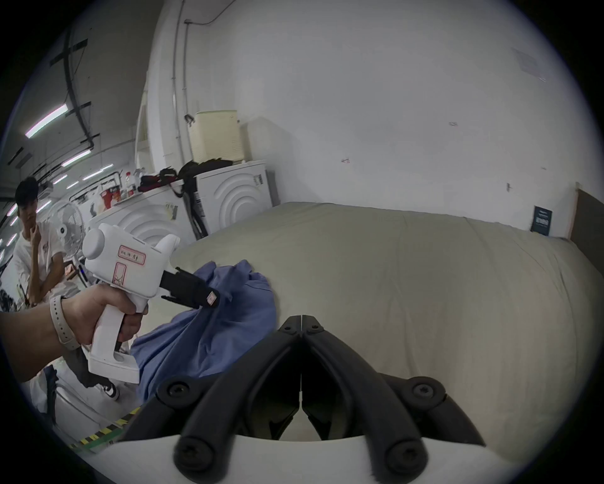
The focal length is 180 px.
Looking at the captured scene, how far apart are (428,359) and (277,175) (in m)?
1.46

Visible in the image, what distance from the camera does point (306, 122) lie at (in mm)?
1038

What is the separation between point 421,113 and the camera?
0.62 meters

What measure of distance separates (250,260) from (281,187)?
3.269ft

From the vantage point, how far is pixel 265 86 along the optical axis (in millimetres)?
1063

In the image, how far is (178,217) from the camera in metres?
0.82

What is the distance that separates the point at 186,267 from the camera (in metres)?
0.58

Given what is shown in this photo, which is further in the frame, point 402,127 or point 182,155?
point 182,155

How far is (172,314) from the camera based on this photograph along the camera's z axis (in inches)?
14.24

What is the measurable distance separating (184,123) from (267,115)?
1.00m

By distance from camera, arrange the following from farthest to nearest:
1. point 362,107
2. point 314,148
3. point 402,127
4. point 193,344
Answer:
point 314,148
point 362,107
point 402,127
point 193,344

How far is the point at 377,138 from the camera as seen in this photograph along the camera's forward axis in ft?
2.73

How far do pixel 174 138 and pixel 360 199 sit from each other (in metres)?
1.87

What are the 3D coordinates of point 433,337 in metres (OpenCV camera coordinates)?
(0.223, 0.159, 0.220)

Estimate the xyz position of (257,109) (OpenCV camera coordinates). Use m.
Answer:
(-0.378, -1.122, 1.216)

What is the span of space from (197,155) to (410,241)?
1499 millimetres

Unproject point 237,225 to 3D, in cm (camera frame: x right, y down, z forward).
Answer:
(-35.9, -9.6, 94.7)

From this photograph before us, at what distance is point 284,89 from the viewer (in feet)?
3.28

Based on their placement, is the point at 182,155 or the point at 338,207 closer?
the point at 338,207

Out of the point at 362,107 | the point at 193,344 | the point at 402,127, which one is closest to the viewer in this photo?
the point at 193,344

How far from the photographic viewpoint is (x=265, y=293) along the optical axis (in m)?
0.39

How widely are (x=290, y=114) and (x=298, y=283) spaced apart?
3.967 feet

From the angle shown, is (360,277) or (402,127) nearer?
(360,277)
